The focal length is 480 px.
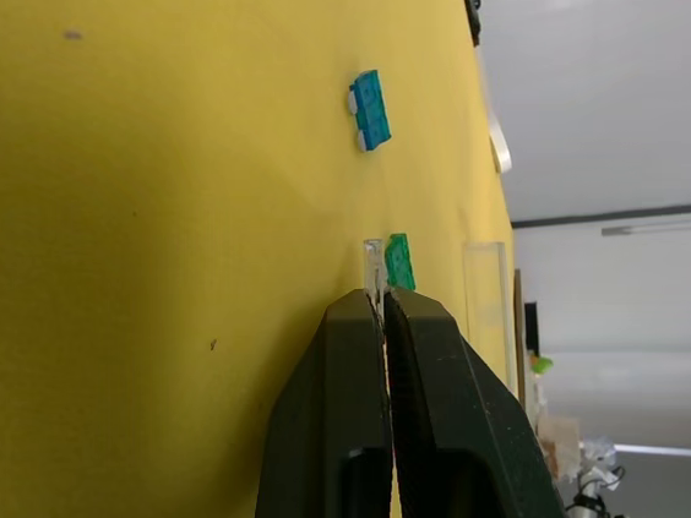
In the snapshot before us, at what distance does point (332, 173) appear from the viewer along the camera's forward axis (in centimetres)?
10.9

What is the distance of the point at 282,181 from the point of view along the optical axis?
0.086 meters

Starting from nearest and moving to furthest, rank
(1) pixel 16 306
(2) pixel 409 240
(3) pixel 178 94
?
(1) pixel 16 306, (3) pixel 178 94, (2) pixel 409 240

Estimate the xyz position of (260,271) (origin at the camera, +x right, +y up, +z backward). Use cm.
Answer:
(-1.4, -0.2, -7.6)

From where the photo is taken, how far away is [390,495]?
0.060m

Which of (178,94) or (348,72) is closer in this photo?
(178,94)

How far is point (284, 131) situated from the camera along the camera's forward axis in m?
0.089

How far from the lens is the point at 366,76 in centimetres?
12.5

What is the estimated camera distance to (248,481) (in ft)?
0.228

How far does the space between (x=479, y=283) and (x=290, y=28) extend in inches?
8.85

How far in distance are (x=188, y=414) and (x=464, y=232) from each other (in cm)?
25.5

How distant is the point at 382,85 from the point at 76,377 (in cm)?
13.1

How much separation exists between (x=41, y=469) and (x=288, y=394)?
0.035 metres

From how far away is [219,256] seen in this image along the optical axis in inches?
2.66

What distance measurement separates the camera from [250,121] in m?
0.078

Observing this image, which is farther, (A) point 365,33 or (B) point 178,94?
(A) point 365,33

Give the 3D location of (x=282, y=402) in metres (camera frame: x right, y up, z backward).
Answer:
(-0.009, -0.021, -0.071)

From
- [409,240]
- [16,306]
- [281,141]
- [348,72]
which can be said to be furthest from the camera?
[409,240]

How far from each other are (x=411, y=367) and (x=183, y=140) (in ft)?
0.145

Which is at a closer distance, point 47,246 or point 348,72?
point 47,246

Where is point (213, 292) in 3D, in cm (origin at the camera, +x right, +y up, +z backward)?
(-1.8, -0.5, -6.6)

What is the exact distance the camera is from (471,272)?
290 millimetres

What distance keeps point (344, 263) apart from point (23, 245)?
0.074m
